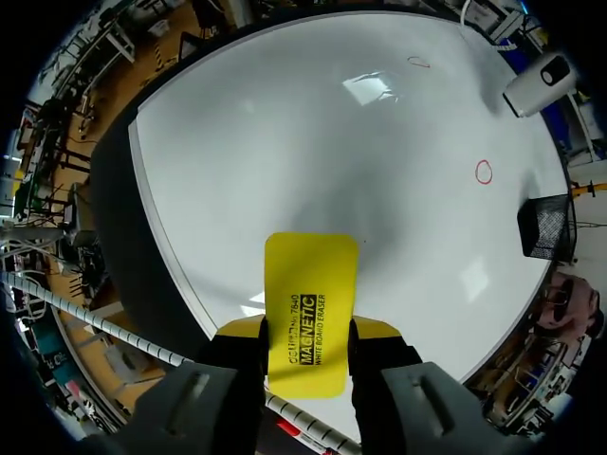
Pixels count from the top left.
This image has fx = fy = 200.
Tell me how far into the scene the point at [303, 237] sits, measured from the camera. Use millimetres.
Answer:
about 94 mm
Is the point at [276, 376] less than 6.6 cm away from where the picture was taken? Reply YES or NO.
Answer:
NO
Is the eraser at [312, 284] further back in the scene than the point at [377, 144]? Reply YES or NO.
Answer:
NO
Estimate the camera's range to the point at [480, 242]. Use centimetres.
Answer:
about 16.5 cm
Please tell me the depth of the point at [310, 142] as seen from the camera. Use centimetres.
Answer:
about 16.5 cm
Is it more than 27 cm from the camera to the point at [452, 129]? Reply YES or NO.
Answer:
NO
